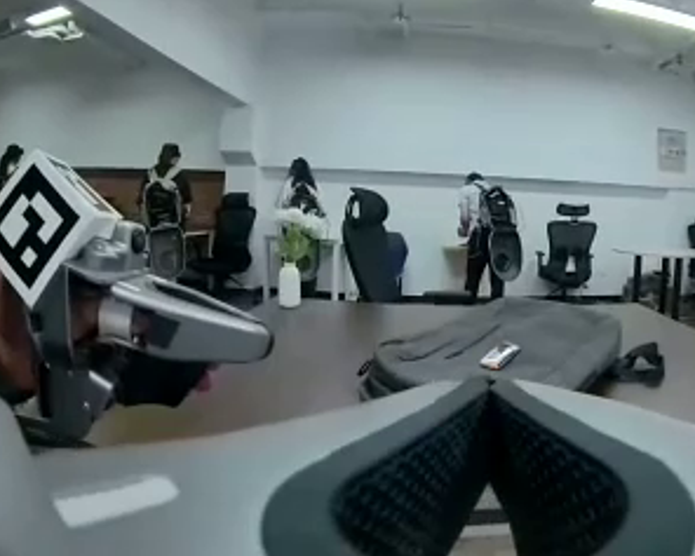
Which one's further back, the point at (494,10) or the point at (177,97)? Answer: point at (177,97)
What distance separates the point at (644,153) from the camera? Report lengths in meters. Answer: 2.73
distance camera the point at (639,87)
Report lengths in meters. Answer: 2.59
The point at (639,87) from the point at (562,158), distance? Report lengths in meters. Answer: 1.32
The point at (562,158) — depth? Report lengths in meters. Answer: 3.04
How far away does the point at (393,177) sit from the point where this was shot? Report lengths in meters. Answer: 3.68
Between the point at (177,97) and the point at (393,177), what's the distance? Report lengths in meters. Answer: 2.91
